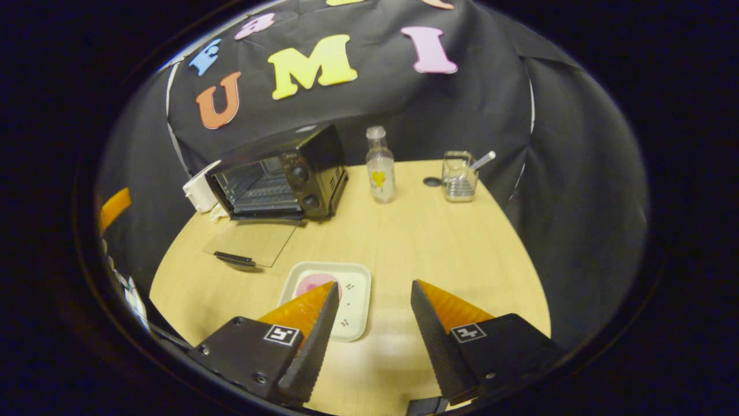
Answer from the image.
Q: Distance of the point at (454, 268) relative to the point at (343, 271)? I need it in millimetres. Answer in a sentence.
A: They're about 183 millimeters apart.
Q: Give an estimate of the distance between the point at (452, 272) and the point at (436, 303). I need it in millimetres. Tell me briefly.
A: 180 millimeters
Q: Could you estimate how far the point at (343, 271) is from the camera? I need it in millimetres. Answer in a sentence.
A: It's roughly 292 millimeters from the lens.
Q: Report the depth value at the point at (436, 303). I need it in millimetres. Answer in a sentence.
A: The point at (436, 303) sits about 104 millimeters away.
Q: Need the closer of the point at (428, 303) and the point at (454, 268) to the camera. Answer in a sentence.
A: The point at (428, 303) is nearer the lens.
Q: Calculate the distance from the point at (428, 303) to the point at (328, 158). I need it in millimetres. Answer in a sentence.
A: I get 386 millimeters.
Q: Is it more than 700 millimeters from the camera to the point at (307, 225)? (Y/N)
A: N
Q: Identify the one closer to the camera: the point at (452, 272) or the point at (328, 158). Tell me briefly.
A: The point at (452, 272), it seems.
